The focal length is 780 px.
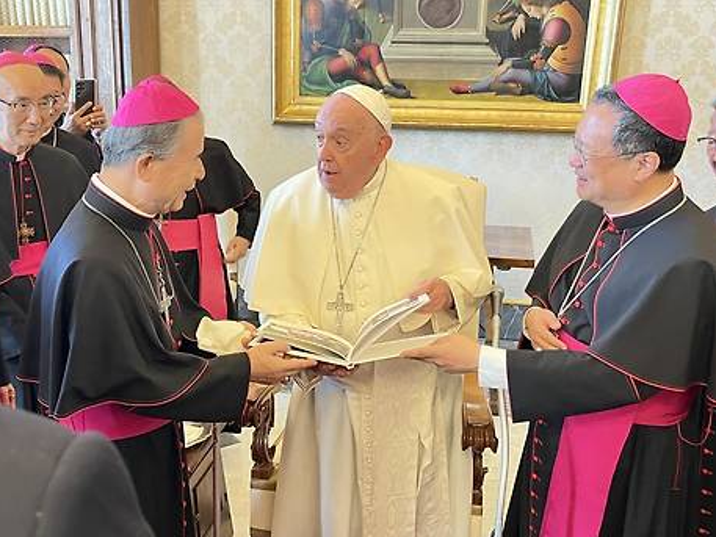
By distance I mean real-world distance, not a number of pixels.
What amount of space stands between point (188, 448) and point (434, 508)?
90 cm

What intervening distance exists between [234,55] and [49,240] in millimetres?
2286

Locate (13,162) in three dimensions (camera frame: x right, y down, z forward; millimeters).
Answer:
(-1386, -428, 3063)

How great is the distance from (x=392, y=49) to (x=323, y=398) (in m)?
3.10

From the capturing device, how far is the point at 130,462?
1.90 m

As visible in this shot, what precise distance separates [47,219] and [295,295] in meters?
1.40

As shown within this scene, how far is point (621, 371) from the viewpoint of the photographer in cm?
187

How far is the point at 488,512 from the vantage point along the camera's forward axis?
3.44 m

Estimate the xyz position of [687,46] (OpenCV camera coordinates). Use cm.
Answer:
(189, -128, 452)

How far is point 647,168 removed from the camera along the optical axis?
1.90 meters

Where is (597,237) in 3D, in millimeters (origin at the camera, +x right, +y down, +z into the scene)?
(667, -88, 2195)

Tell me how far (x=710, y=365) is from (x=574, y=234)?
61 centimetres

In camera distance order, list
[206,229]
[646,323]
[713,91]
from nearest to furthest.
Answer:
[646,323] < [206,229] < [713,91]

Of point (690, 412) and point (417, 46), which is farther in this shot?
point (417, 46)

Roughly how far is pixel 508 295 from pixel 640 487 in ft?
10.0

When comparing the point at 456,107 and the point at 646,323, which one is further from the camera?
the point at 456,107

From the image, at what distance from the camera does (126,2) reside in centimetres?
459

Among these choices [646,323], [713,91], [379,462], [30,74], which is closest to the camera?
[646,323]

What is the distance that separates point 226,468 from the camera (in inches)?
148

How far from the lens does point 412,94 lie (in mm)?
4842

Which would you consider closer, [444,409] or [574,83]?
[444,409]

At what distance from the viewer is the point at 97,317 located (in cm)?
172

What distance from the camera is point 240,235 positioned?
4.07 meters
